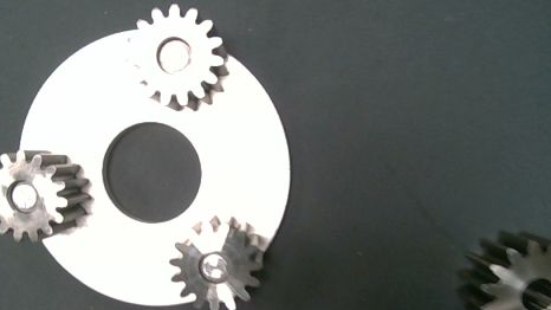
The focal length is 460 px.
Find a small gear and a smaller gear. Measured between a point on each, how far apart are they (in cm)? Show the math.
Small gear: pixel (38, 194), depth: about 20.4 cm
Smaller gear: pixel (177, 58), depth: about 19.9 cm
Difference across the image: about 8.7 cm
Depth difference = 20.4 - 19.9 = 0.5 cm
Straight-line distance = sqrt(difference across the image^2 + depth difference^2) = sqrt(8.7^2 + 0.5^2) = 8.7 cm
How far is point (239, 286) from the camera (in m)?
0.207
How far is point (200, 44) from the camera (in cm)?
19.5
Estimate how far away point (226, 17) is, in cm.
22.4
